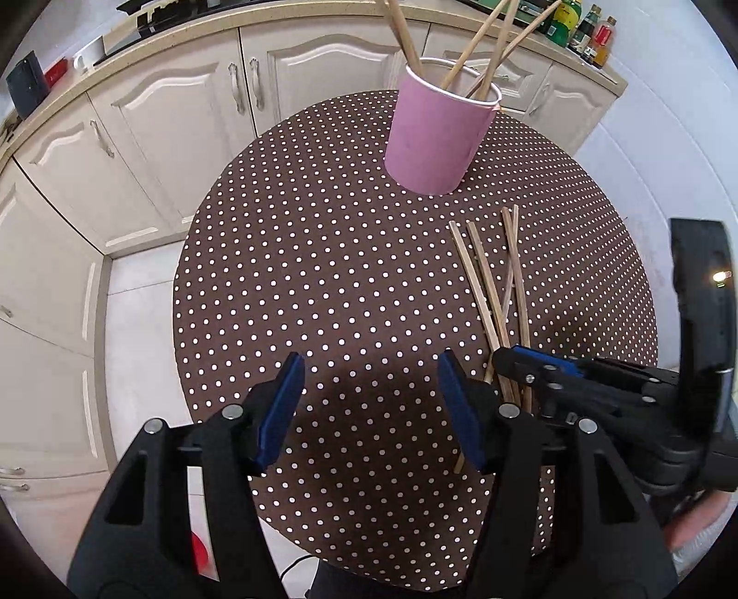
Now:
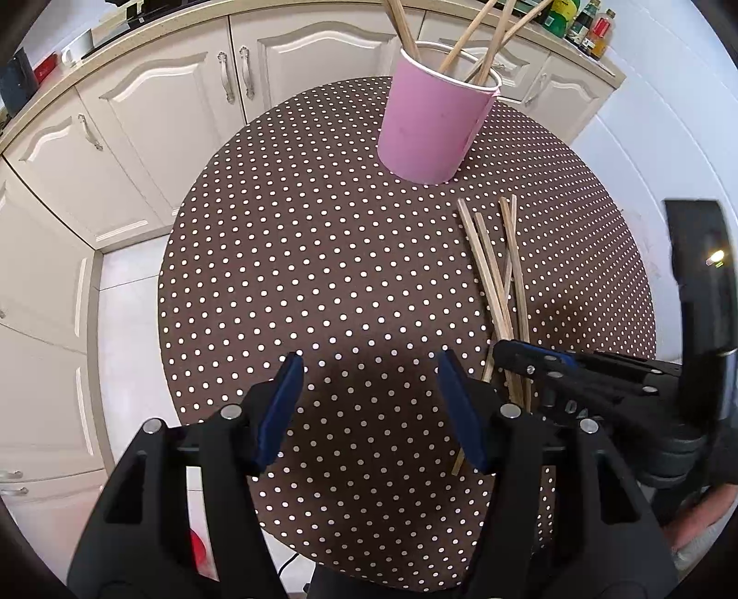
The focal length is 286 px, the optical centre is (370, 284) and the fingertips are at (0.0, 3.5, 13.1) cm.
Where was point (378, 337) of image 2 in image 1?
[384, 340]
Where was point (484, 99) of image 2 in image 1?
[484, 113]
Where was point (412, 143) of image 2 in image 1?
[417, 156]
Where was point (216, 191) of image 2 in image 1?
[230, 200]
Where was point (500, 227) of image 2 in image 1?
[502, 236]
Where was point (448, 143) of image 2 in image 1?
[451, 155]
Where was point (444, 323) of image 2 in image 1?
[448, 327]
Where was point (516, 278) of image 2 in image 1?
[517, 285]
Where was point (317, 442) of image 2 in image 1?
[324, 439]
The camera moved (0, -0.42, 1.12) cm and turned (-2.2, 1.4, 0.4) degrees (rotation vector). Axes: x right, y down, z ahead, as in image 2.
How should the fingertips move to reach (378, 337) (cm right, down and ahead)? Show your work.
In image 1: (384, 340)
Lens distortion: small
Corrected for the turn = (384, 340) rotated by (2.2, -1.4, -0.4) degrees = (377, 329)
Disparity in y = 329 - 337 = -8 px, too small to triangulate
Depth by eye ≈ 18.8 cm
Right of the camera = (x - centre x) * depth / focal length = (378 - 370) * 18.8 / 286 = 0.5 cm
Down from the camera = (y - centre y) * depth / focal length = (337 - 284) * 18.8 / 286 = 3.5 cm
Offset = (right, down, depth) - fingertips = (0.5, 3.5, 18.8) - (0.0, 3.5, 13.1) = (0.5, 0.0, 5.7) cm
Would the fingertips close on that exact spot? no
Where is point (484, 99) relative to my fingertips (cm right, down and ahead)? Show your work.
In image 1: (484, 113)
Lens distortion: too large to triangulate
Depth by eye ≈ 15.5 cm
Right of the camera ≈ 7.8 cm
Down from the camera ≈ -12.8 cm
Offset = (right, down, depth) - fingertips = (7.8, -12.8, 15.5) - (0.0, 3.5, 13.1) = (7.8, -16.3, 2.4) cm
Would the fingertips close on that exact spot? no
